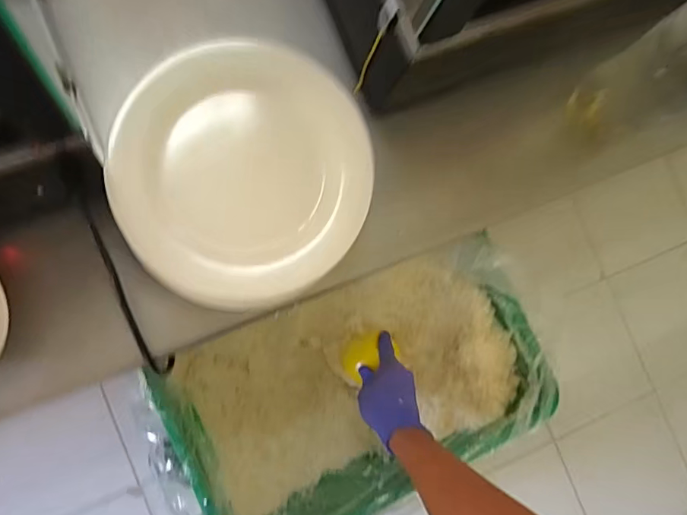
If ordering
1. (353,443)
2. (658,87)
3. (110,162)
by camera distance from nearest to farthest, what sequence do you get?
(110,162) < (658,87) < (353,443)

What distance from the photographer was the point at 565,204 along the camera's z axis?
59.96 inches

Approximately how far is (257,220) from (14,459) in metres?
1.11

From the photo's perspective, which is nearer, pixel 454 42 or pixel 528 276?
pixel 454 42

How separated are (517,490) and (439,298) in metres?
1.00

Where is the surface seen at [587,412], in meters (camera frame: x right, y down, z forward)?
(0.758, 0.497, 1.543)

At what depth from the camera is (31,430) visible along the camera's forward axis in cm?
111.3

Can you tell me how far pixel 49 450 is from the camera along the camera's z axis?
44.71 inches

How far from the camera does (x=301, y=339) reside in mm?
776

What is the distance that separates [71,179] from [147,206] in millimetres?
67

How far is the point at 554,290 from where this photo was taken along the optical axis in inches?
62.41

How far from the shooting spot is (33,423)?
1.12 m

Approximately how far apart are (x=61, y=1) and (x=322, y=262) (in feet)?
1.23

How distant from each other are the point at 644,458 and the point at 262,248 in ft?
5.20

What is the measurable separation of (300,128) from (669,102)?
1.190 feet

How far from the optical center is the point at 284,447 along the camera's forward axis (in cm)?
75.1

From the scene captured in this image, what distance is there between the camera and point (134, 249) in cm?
41.8

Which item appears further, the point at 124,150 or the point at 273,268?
the point at 273,268

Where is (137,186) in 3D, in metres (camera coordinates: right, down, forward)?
(-0.189, -0.064, 0.416)

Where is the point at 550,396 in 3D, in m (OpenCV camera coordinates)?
(0.282, 0.195, 0.671)

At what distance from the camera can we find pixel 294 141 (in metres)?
0.47

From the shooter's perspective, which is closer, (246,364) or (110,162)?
(110,162)

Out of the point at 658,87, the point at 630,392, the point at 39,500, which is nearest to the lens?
the point at 658,87
